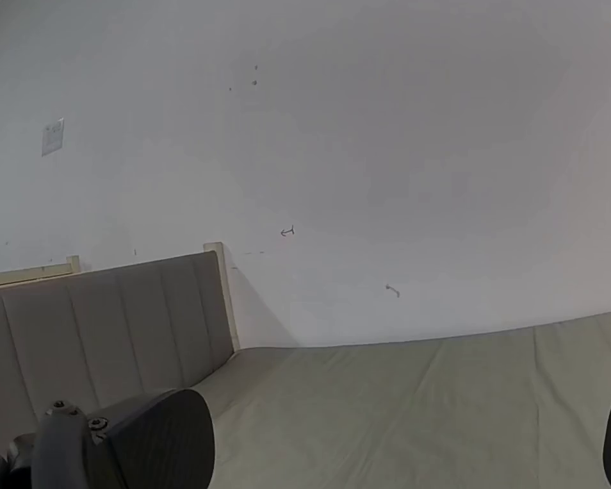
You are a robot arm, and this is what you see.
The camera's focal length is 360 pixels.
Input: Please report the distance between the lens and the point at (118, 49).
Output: 149.0 cm.
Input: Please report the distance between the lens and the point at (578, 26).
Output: 83.1 cm.
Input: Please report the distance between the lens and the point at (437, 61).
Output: 102.4 cm.
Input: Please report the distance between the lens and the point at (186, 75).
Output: 135.0 cm.
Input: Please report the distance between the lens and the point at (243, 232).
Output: 129.9 cm.
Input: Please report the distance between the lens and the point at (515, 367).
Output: 73.1 cm.
